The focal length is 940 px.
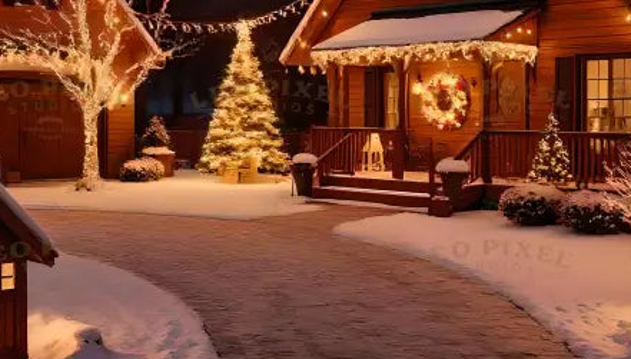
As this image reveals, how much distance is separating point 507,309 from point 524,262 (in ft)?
8.90

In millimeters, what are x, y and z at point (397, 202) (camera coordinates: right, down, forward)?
(1642, 451, 19635)

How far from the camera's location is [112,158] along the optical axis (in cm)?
2687

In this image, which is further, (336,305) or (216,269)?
(216,269)

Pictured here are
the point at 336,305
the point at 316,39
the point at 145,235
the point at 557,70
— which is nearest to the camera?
the point at 336,305

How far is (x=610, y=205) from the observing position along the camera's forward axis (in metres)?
15.2

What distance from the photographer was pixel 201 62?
4313cm

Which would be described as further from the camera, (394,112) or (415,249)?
(394,112)

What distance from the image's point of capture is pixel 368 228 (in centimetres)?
1678

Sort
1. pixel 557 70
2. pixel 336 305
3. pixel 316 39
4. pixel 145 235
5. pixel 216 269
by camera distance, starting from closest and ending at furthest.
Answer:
1. pixel 336 305
2. pixel 216 269
3. pixel 145 235
4. pixel 557 70
5. pixel 316 39

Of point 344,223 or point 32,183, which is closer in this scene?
point 344,223

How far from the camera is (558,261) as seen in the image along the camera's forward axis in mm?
13539

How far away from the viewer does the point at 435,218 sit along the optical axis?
1785 centimetres

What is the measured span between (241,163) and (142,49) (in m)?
4.54

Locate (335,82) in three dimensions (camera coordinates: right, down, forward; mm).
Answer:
(465, -2353, 22747)

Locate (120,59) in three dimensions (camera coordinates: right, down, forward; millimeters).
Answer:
(-5637, -3473, 26755)

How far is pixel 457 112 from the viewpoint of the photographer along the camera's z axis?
21.1 metres

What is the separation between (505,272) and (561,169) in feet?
17.0

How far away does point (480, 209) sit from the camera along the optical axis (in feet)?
61.6

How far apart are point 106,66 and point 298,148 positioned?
10034 millimetres

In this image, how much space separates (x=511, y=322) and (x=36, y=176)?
18.1 meters

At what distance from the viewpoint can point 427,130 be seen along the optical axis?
72.3 feet

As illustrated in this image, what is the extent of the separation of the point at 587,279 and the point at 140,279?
5.60 m
